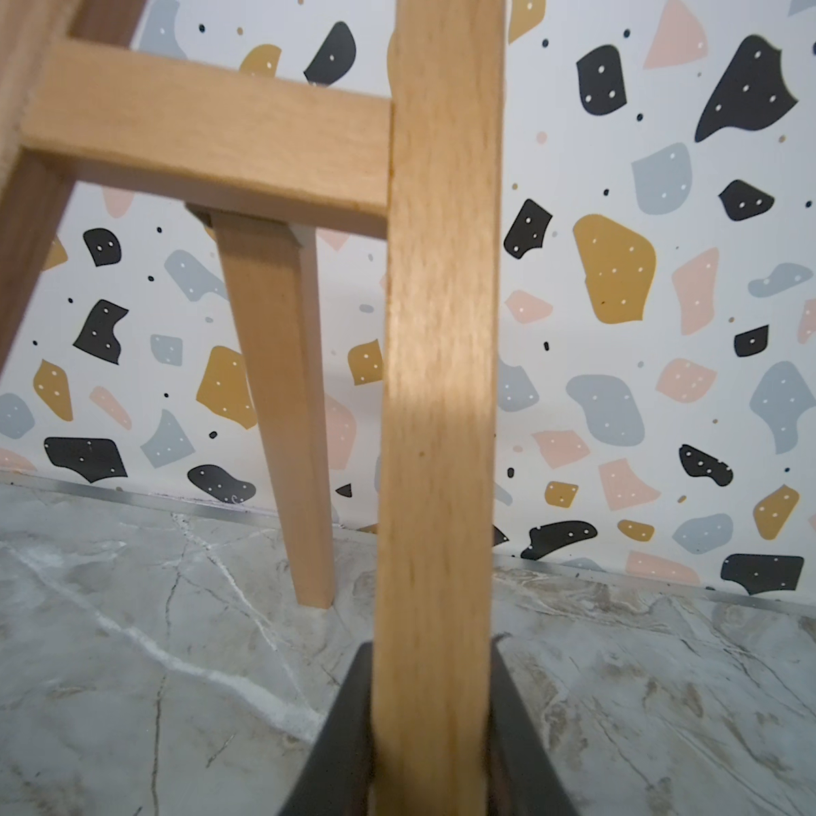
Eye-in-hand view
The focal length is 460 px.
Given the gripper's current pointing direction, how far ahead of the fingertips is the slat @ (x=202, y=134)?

Approx. 2.5 centimetres.

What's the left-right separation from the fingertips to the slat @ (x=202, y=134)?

3.9 centimetres to the left, more or less.

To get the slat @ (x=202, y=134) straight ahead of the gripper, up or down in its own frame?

Go up.

